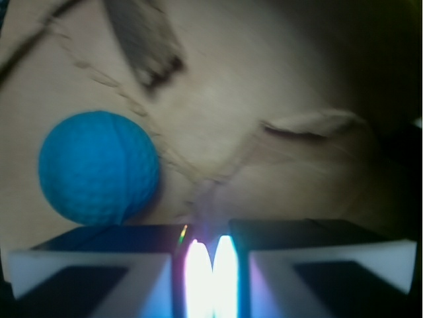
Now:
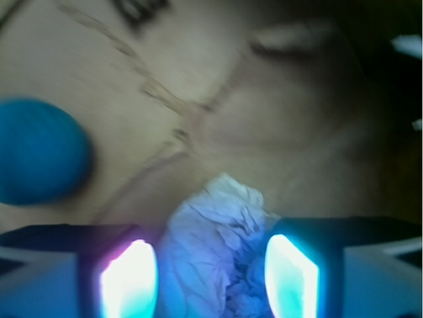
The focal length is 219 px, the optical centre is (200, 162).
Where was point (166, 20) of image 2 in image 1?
[181, 82]
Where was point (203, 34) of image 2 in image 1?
[219, 98]
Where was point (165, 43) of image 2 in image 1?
[179, 105]
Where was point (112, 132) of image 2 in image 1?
hidden
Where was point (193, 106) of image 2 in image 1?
[203, 171]
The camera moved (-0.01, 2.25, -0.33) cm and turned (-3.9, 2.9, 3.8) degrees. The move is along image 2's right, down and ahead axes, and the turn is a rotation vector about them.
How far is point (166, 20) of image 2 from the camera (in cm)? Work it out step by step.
In image 1: (181, 82)
Lens distortion: too large to triangulate
Depth by eye ≈ 9.2 cm
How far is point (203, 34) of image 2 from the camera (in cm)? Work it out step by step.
In image 1: (219, 98)
Lens distortion: small
With the camera's turn undone = (219, 98) rotated by (3.9, -2.9, -3.8) degrees = (203, 81)
Disparity in y = 81 - 34 = 47 px
Pixels from centre = 81 - 162 = -81 px
Depth = (focal length × move down - pixels from centre × move ahead) / disparity = (219 × 2.25 - (-81) × (-0.33)) / 47 = (492.75 - 26.73) / 47 = 466.02 / 47 = 9.9 cm
